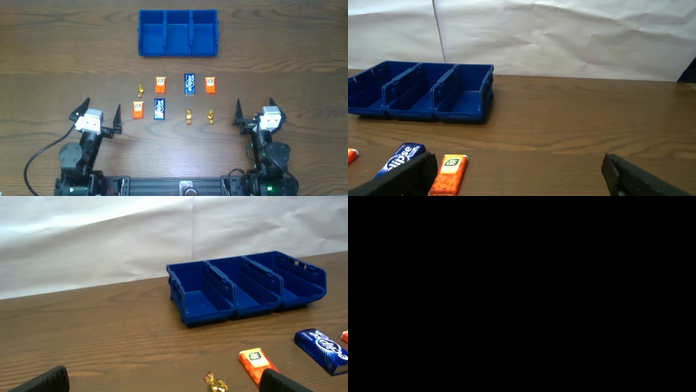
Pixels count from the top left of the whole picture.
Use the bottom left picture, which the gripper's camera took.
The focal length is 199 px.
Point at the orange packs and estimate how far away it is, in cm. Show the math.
Position in the image: (256, 365)
Edges: (246, 370), (266, 356)
Span in the image = sqrt((266 - 246)^2 + (370 - 356)^2) = 24 px
True span ≈ 3.8 cm
Distance from the camera = focal length * true span / span in the image = 199 * 3.8 / 24 = 31.5 cm
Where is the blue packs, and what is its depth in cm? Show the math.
Position in the image: (325, 351)
Edges: (317, 362), (334, 341)
Span in the image = sqrt((334 - 317)^2 + (362 - 341)^2) = 27 px
True span ≈ 4.2 cm
Distance from the camera = focal length * true span / span in the image = 199 * 4.2 / 27 = 31.0 cm
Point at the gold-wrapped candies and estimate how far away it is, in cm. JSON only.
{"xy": [216, 389], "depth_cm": 26.7}
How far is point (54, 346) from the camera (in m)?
0.381
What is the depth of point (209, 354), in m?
0.335
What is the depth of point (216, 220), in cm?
56.0
